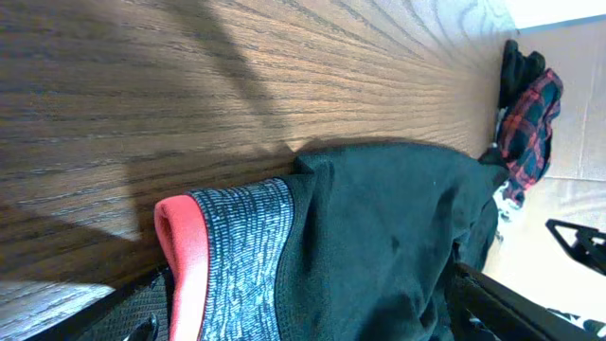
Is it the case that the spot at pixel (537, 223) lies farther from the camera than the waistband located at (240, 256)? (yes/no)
yes
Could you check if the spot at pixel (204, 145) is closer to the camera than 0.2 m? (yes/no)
yes
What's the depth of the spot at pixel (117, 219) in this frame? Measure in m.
0.09 m
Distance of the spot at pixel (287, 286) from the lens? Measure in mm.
119 mm
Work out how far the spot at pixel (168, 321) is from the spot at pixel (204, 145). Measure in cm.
6 cm
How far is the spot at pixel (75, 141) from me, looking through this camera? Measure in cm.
8 cm
